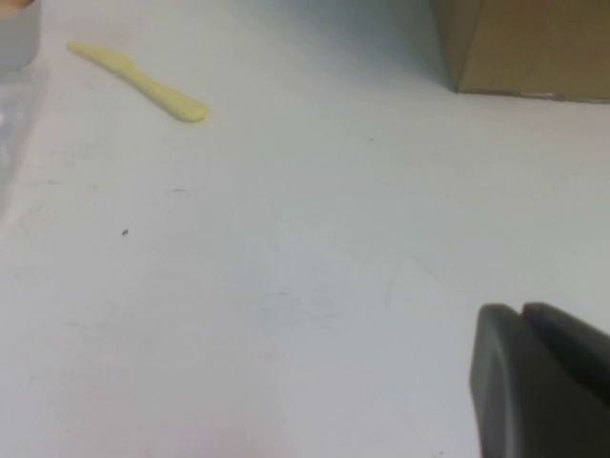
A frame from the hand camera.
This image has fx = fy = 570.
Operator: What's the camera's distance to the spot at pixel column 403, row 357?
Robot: about 26.9 centimetres
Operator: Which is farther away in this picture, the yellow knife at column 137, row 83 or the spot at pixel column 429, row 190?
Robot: the yellow knife at column 137, row 83
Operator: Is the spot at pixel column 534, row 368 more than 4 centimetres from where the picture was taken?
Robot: yes
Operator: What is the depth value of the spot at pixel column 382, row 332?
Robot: about 28.1 centimetres
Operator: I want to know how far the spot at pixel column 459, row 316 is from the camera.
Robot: about 29.0 centimetres
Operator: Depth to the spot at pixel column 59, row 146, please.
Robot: about 39.4 centimetres
